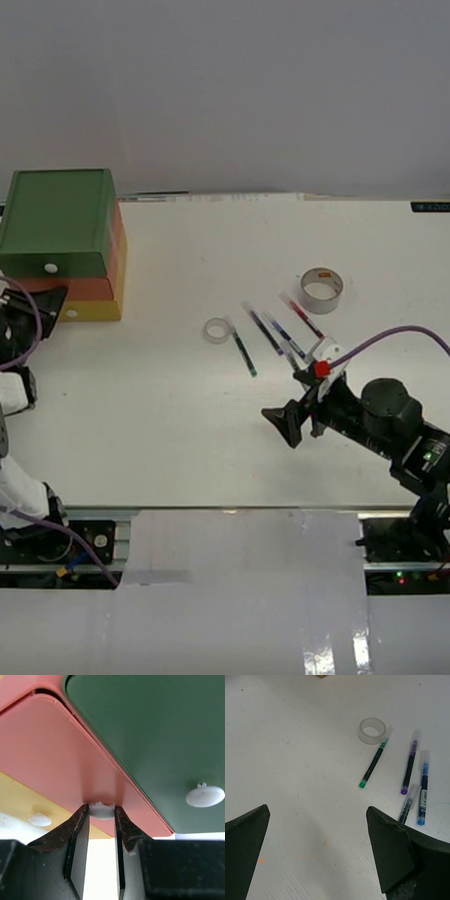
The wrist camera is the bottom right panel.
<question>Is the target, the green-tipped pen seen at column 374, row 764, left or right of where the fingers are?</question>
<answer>Right.</answer>
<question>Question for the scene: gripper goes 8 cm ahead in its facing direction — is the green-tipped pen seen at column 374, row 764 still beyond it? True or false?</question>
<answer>True.</answer>
